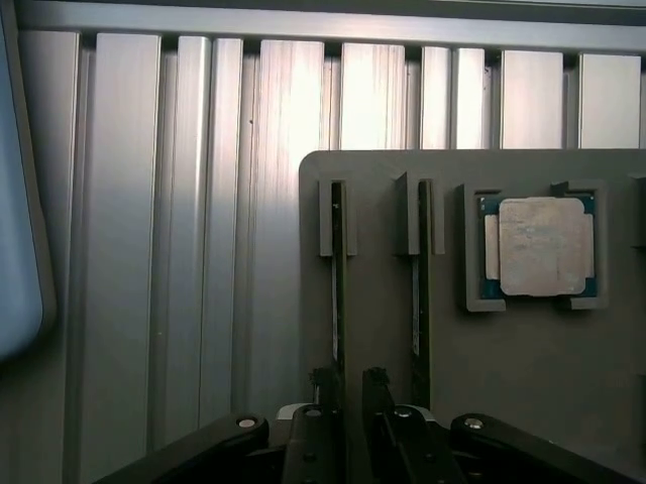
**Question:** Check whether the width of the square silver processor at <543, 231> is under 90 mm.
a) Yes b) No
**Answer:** a) Yes

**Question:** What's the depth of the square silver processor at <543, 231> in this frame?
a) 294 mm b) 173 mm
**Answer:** b) 173 mm

